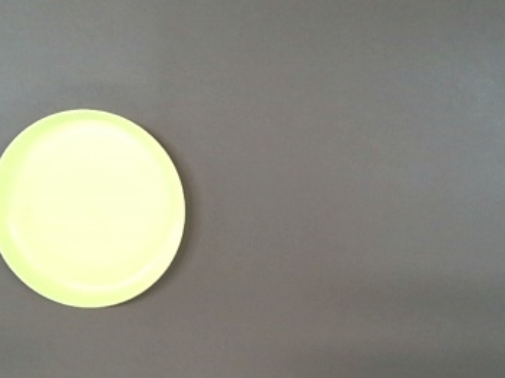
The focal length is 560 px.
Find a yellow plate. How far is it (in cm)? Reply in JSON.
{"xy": [87, 206], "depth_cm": 53.8}
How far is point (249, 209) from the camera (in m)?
0.54
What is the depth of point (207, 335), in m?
0.55
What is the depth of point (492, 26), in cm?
50.5
